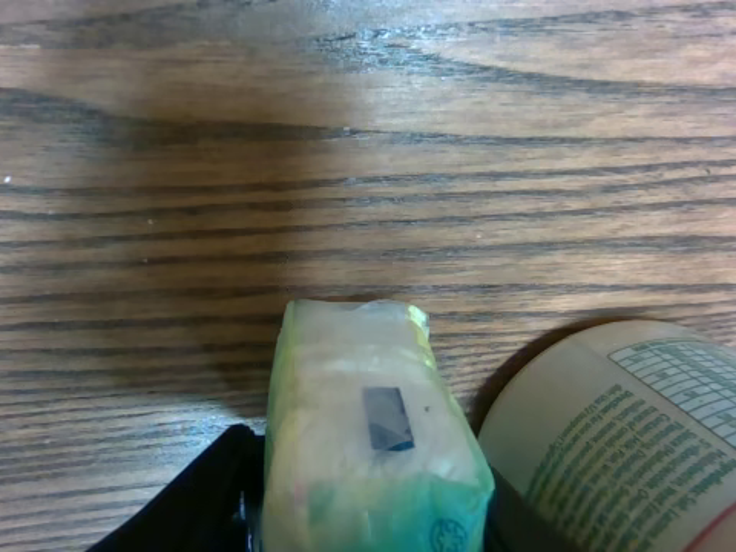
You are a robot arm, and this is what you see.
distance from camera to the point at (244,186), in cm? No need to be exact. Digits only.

9

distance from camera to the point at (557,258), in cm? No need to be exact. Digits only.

11

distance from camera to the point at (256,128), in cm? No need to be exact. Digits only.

9

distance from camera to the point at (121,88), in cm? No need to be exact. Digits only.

8

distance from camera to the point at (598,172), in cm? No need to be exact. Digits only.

10

